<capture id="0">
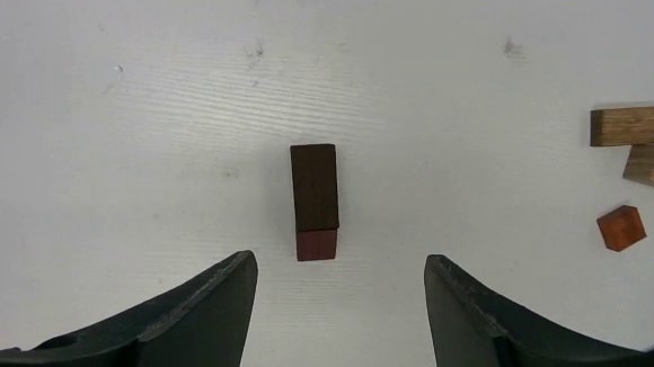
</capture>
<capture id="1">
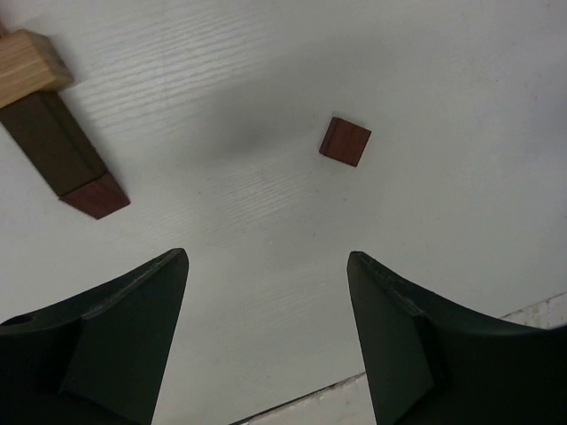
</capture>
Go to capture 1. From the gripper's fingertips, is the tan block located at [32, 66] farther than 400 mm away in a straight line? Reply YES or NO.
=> NO
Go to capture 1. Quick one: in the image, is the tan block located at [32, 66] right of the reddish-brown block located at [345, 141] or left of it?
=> left
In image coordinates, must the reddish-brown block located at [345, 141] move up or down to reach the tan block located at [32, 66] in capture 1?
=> up
